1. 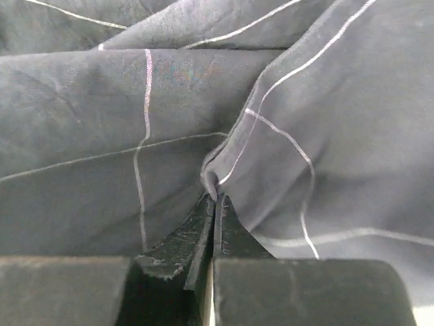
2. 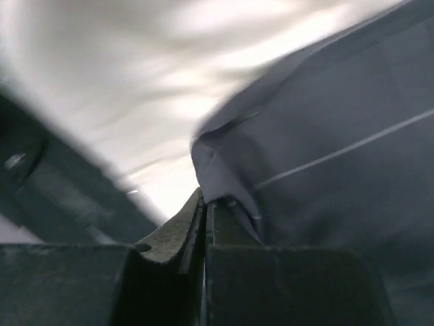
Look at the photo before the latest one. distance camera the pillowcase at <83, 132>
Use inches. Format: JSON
{"estimate_in": 6.2}
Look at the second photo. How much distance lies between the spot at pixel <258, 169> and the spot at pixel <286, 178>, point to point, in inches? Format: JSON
{"estimate_in": 0.9}
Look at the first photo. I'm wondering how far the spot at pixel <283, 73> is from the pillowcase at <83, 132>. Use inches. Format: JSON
{"estimate_in": 3.9}
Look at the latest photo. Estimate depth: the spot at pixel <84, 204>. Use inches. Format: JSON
{"estimate_in": 12.4}
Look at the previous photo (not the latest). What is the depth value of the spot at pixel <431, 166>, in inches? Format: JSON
{"estimate_in": 4.9}
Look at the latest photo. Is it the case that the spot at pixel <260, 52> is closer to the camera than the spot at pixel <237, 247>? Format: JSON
{"estimate": false}
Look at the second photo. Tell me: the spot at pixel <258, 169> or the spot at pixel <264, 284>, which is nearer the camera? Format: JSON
{"estimate": "spot at pixel <264, 284>"}
